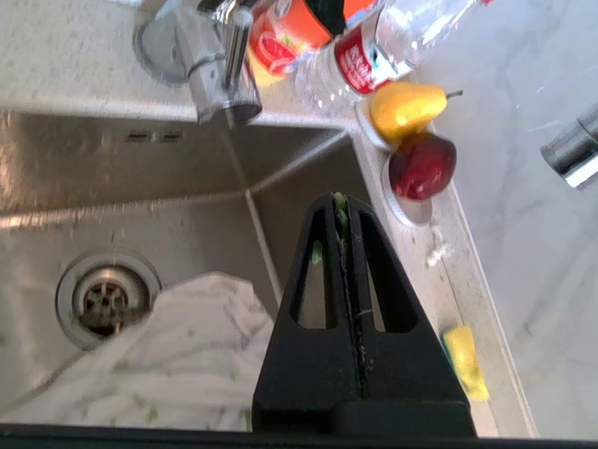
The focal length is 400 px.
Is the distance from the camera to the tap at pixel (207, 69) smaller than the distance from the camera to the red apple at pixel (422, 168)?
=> Yes
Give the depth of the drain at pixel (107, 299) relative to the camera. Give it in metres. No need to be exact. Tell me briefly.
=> 0.49m, roughly.
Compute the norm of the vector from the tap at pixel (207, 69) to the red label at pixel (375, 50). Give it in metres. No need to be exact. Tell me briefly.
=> Somewhere around 0.18m.
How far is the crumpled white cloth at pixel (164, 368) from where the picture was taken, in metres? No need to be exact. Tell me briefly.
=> That's 0.48m.
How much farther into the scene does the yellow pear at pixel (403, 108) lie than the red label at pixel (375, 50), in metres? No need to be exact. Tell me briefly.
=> Approximately 0.13m.
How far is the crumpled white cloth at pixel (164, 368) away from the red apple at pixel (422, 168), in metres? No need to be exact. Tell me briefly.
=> I get 0.40m.
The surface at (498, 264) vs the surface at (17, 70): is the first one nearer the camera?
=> No
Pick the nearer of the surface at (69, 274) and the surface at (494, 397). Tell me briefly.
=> The surface at (69, 274) is the nearer one.
